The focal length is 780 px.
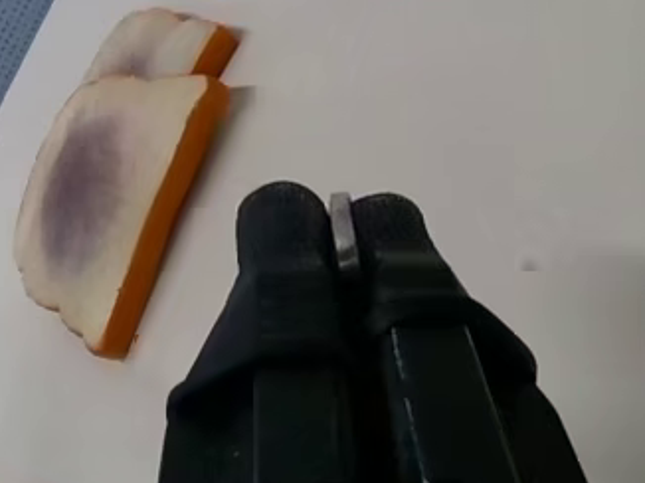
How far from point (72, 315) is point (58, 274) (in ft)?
0.09

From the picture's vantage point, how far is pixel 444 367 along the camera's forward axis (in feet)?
0.22

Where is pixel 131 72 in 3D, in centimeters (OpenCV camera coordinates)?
(-9.1, -8.1, 36.2)

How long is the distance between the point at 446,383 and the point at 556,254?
103mm

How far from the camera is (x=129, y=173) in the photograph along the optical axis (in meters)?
0.30

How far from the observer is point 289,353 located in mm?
66

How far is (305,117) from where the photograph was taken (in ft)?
0.83

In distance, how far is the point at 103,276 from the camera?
29.0 centimetres

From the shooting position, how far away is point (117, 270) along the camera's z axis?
0.28m

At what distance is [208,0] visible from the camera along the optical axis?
1.183ft

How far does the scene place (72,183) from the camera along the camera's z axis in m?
0.34

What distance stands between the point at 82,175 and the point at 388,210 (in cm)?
25.9

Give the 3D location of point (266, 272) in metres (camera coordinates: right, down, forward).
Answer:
(-0.006, 0.003, 0.078)

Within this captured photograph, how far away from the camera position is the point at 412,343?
0.228 ft

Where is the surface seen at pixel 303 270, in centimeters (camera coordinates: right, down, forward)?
(-0.2, 0.3, 7.8)

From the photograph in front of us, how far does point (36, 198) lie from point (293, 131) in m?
0.17

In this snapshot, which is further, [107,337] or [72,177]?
[72,177]

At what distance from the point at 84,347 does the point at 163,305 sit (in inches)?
2.29

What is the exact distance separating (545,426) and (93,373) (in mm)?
253
